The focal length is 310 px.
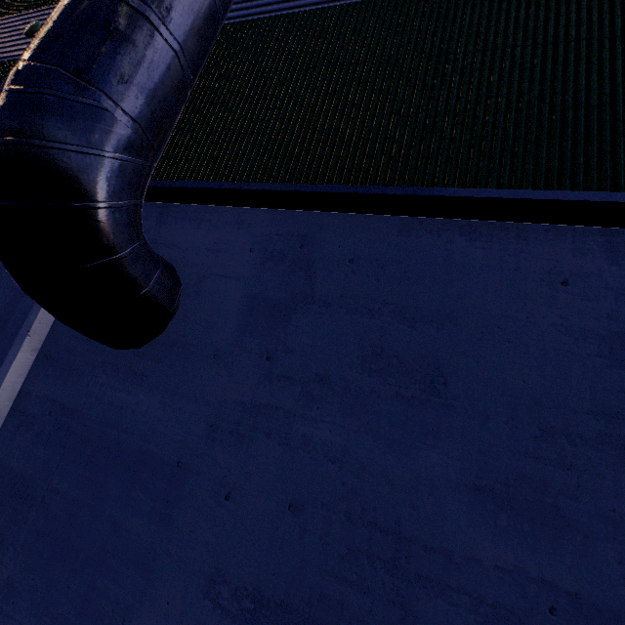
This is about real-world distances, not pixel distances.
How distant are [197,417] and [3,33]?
31.4 ft

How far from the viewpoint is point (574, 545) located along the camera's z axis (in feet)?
5.63

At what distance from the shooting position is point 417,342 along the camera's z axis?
2291 millimetres

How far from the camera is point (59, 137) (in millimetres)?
1974

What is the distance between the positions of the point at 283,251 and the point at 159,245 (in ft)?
4.69

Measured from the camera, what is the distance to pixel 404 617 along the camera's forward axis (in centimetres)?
180

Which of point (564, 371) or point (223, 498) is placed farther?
point (223, 498)

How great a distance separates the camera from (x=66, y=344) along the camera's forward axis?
318 centimetres

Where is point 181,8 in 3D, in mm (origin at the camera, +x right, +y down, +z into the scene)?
(-1053, -2439, 2506)

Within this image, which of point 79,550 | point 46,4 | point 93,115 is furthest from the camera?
point 46,4

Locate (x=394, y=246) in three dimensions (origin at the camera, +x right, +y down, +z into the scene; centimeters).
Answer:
(68, -55, 259)

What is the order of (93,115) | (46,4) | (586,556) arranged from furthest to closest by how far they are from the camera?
(46,4) → (93,115) → (586,556)

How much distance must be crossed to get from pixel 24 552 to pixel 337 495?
8.70 ft

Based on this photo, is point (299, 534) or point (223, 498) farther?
point (223, 498)

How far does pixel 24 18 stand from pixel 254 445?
393 inches

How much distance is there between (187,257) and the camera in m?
3.15

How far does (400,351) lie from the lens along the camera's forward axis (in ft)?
7.55

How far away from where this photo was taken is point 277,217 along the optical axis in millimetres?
3018

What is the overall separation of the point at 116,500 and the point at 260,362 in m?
1.57

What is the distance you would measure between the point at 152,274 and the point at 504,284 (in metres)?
2.78

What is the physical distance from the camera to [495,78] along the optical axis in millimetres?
2891

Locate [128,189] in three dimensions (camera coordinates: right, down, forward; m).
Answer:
(-1.37, -0.91, 2.33)
